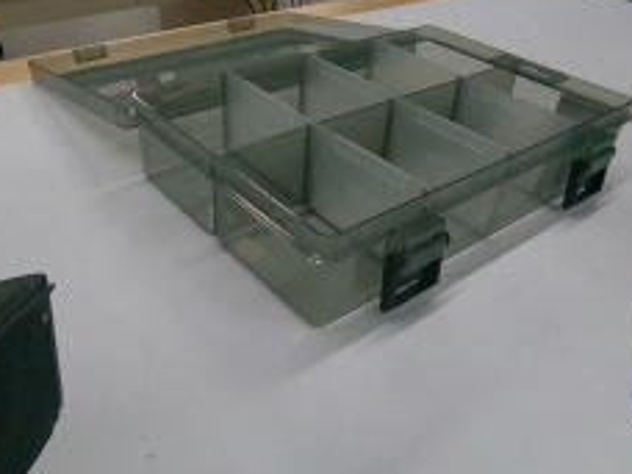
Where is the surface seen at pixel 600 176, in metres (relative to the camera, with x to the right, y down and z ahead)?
(0.131, -0.028, 0.287)

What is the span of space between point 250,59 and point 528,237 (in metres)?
0.231

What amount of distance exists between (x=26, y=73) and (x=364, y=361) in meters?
0.348

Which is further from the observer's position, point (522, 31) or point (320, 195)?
point (522, 31)

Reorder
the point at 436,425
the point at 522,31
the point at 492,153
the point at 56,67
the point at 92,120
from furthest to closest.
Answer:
the point at 522,31
the point at 56,67
the point at 92,120
the point at 492,153
the point at 436,425

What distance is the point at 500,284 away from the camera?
0.238m

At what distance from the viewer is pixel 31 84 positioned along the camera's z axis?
1.163ft

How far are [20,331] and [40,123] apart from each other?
0.913 feet

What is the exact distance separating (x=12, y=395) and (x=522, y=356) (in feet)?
0.575

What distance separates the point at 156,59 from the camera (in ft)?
1.287

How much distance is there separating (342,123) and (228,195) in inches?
2.79

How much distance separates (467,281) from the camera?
239 millimetres

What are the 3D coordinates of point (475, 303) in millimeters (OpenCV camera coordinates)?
(59, 25, 228)

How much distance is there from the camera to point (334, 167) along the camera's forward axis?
243 mm

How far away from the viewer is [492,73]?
320 mm

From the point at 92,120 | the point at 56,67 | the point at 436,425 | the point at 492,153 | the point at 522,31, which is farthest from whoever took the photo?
the point at 522,31

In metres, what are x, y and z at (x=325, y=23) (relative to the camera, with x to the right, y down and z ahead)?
(0.007, -0.162, 0.464)

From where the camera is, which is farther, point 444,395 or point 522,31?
point 522,31

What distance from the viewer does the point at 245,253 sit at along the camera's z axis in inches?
9.13

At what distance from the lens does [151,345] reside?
0.198 metres

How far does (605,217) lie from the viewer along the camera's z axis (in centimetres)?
28.4

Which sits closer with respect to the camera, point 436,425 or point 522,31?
point 436,425

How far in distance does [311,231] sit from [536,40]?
1.210 feet
